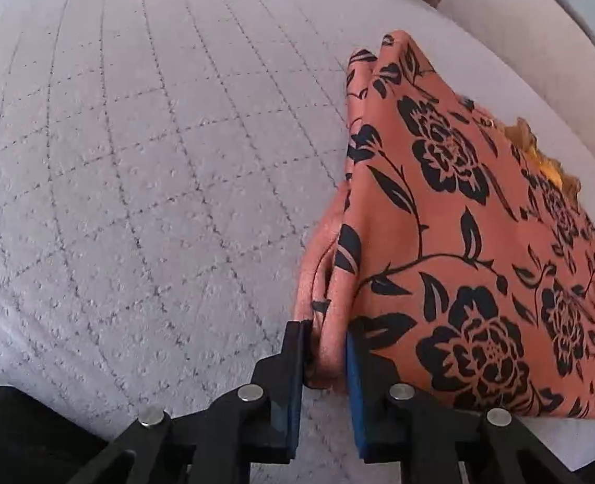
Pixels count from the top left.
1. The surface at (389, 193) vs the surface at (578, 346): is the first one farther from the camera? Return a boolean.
false
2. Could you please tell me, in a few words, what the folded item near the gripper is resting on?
A pale quilted surface
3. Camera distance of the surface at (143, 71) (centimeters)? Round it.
16
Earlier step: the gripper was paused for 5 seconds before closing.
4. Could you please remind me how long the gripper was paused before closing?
The gripper was paused for 5 seconds before closing.
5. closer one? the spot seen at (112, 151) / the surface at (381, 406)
surface at (381, 406)
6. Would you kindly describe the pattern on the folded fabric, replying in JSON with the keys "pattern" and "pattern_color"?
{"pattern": "floral", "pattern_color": "black"}
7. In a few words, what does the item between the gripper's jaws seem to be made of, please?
Soft woven fabric
